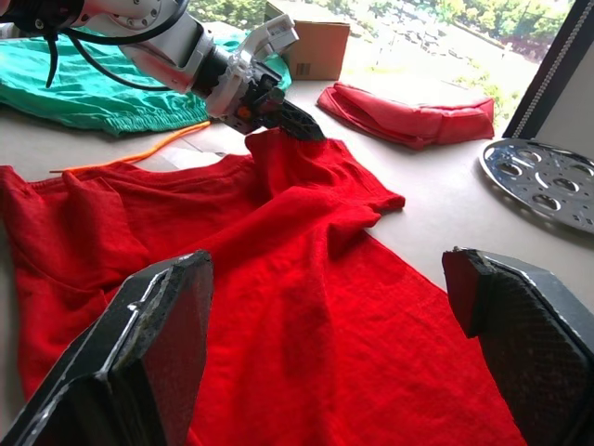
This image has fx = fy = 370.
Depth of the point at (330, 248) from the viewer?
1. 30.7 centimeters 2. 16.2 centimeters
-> 1. 30.7 centimeters
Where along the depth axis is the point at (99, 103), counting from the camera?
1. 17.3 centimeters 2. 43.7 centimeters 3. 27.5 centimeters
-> 2. 43.7 centimeters
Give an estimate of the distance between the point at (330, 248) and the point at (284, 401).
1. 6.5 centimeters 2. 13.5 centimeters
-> 2. 13.5 centimeters
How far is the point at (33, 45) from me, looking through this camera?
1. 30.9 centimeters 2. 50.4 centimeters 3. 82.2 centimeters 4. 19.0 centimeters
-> 2. 50.4 centimeters
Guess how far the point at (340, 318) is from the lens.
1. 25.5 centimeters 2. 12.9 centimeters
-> 1. 25.5 centimeters
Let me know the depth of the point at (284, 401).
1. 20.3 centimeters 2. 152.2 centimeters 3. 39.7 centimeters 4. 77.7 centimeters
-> 1. 20.3 centimeters
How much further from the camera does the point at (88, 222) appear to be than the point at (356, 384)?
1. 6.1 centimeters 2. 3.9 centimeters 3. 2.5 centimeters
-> 1. 6.1 centimeters
